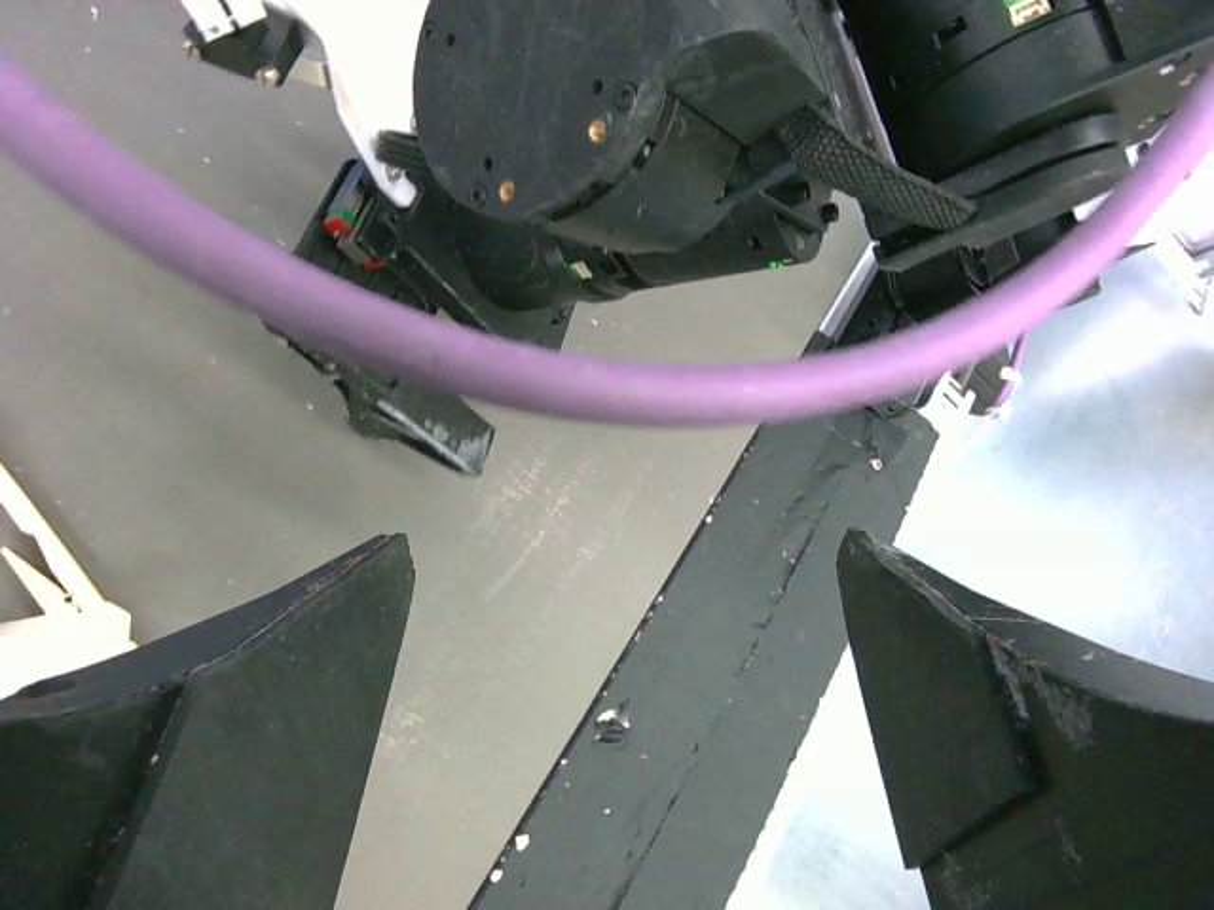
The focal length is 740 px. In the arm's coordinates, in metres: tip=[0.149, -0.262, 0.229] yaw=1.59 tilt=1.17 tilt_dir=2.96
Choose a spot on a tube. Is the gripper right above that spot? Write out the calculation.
Tube: pixel (331, 313)
Spot straight below the gripper: (430, 607)
Offset right in the image ≈ -0.059 m
Offset up in the image ≈ 0.013 m
Image right, in the arm's axes = (cos(yaw), sin(yaw)) = (cos(1.59), sin(1.59)) = (-0.019, 1.000)
Image up, in the arm's axes = (-sin(yaw), cos(yaw)) = (-1.000, -0.019)
Move = offset right × image right + offset up × image up = -0.059 × (-0.019, 1.000) + 0.013 × (-1.000, -0.019) = (-0.012, -0.059) m
New position = tip + move = (0.149, -0.262) + (-0.012, -0.059) = (0.137, -0.321) m
Length of the move = √((-0.012)² + (-0.059)²) = 0.060 m
Lined up (within 0.02 m)? 0.060 ≥ 0.02, so no
